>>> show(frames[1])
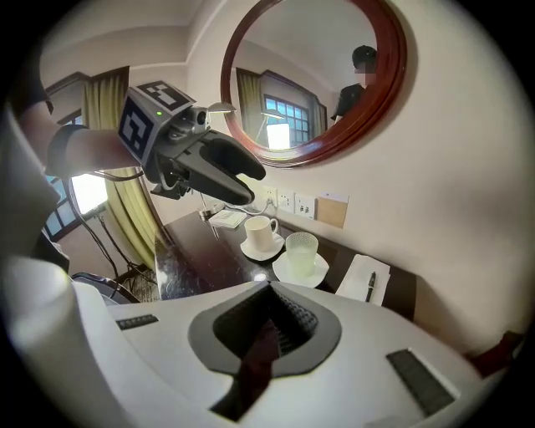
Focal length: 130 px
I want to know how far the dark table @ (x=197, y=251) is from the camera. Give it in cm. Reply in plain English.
About 45.1 cm from the camera.
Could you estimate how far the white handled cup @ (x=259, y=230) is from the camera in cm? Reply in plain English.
Estimated at 36.9 cm.
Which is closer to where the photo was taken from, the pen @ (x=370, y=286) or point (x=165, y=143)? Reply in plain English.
Looks like point (x=165, y=143).
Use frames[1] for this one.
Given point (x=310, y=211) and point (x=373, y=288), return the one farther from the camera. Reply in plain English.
Point (x=310, y=211), by depth.
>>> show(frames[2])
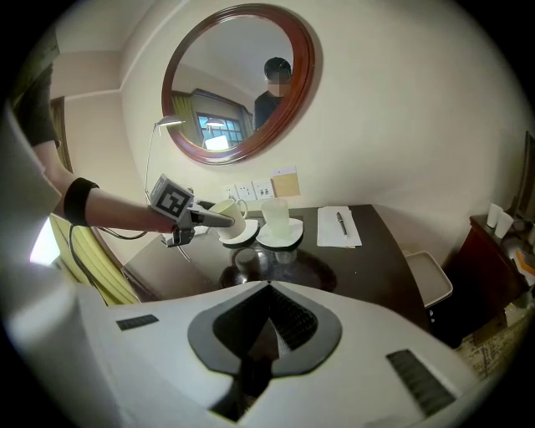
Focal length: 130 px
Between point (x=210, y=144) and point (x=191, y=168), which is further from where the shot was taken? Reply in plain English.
Point (x=191, y=168) is further.
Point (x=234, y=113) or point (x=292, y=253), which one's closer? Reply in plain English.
Point (x=292, y=253) is the nearer one.
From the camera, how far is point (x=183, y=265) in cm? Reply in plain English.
36.7 cm from the camera.
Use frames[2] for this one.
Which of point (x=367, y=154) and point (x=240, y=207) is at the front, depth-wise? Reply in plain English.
Pretty sure it's point (x=367, y=154).
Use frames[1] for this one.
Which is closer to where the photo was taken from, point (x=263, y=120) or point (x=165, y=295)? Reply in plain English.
Point (x=165, y=295) is closest.
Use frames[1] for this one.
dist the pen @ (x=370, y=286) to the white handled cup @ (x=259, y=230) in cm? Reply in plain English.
Just about 34.0 cm.
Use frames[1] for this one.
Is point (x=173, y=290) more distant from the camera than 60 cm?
No
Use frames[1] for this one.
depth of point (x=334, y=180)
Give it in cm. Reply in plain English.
The depth is 35.0 cm.
